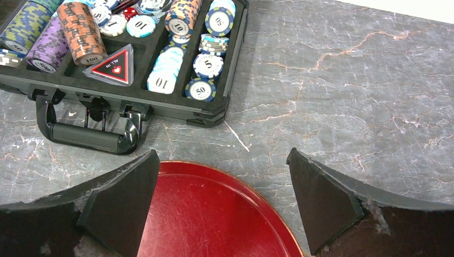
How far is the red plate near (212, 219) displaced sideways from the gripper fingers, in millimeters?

left: 14 millimeters

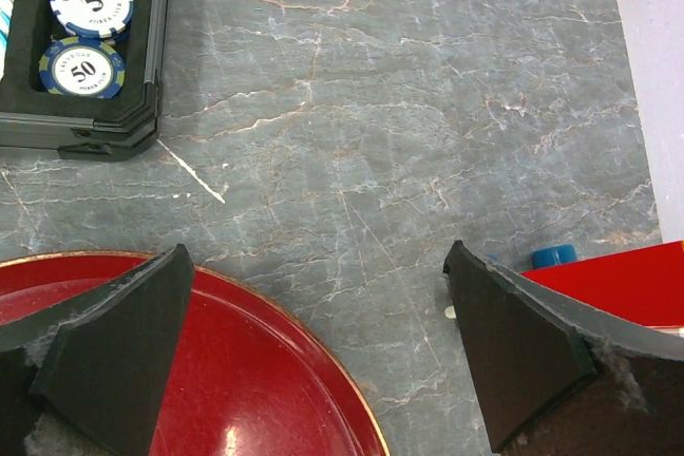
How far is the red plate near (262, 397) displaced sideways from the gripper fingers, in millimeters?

left: 31 millimeters

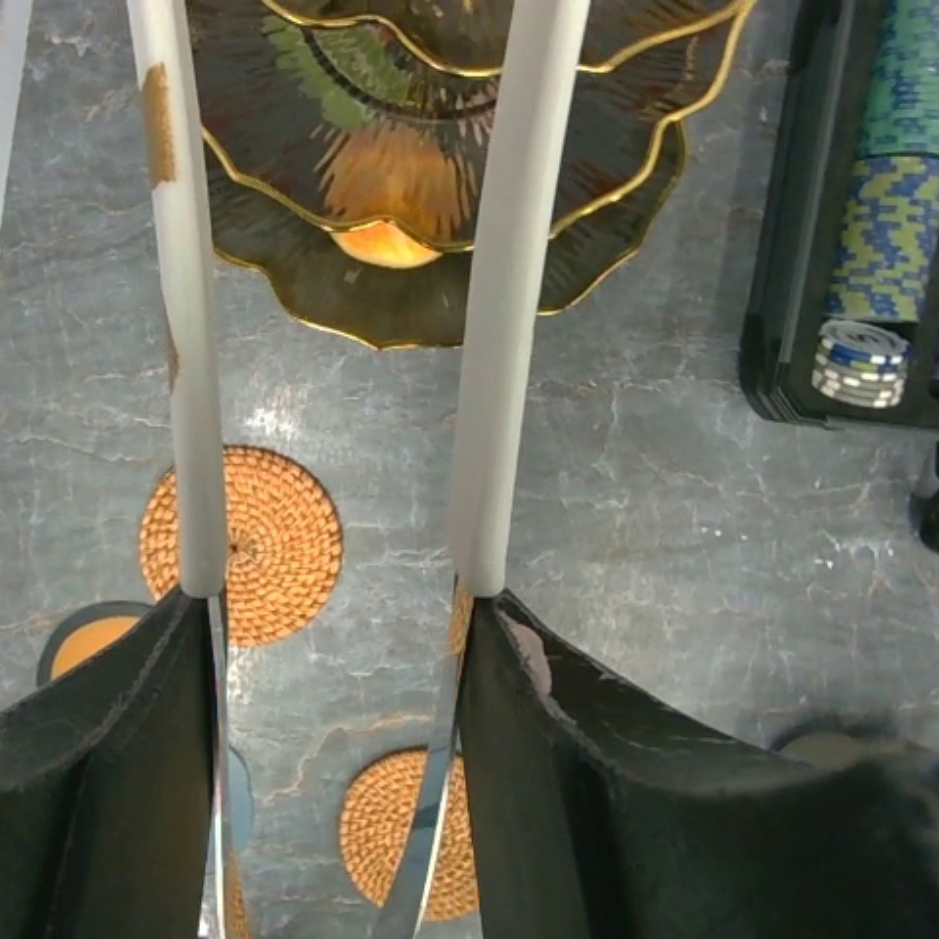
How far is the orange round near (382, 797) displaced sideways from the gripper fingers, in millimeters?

right: 19 millimeters

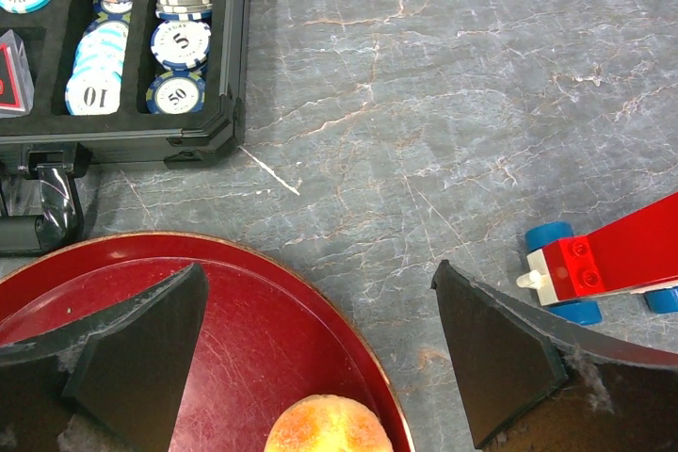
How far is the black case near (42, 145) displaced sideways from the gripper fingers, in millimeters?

left: 165 millimeters

